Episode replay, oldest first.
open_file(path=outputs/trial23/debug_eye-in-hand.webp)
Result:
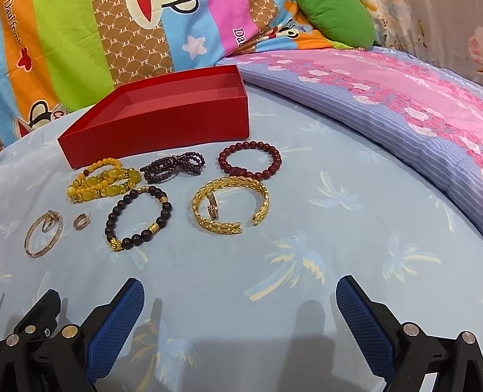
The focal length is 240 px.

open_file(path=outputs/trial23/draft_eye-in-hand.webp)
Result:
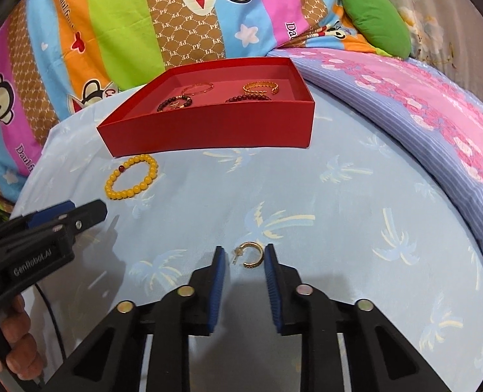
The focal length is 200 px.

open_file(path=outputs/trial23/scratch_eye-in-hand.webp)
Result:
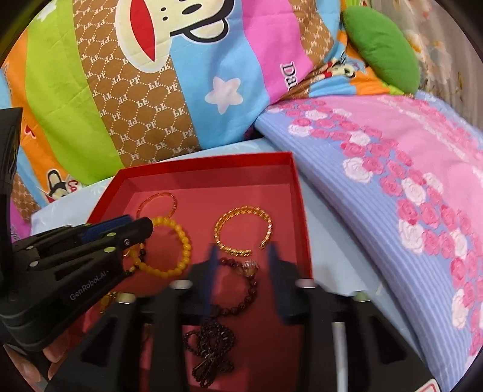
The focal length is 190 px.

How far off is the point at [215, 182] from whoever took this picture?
I'd say 233 millimetres.
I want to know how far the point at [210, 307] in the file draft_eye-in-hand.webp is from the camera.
70 millimetres.
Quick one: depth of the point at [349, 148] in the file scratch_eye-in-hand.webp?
199 millimetres from the camera.
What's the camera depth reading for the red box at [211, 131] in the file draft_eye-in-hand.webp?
Roughly 185 millimetres.
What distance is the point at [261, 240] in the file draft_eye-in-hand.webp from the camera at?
131 millimetres from the camera.
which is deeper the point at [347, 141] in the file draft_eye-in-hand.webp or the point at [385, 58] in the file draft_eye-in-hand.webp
The point at [385, 58] in the file draft_eye-in-hand.webp is further away.
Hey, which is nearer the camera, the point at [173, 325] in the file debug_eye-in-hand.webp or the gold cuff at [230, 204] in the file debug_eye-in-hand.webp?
The point at [173, 325] in the file debug_eye-in-hand.webp sits closer.
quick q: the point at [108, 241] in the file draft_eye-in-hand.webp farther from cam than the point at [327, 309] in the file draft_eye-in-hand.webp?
yes
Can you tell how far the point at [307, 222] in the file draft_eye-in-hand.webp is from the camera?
Its depth is about 136 millimetres.
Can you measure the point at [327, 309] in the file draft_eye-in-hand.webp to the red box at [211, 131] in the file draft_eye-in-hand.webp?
Around 172 millimetres.
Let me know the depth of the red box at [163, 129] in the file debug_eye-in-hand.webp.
Roughly 242 millimetres from the viewpoint.
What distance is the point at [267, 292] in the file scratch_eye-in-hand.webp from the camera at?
About 146 millimetres from the camera.
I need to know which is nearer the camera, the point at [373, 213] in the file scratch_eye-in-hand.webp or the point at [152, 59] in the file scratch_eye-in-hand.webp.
The point at [373, 213] in the file scratch_eye-in-hand.webp is closer to the camera.
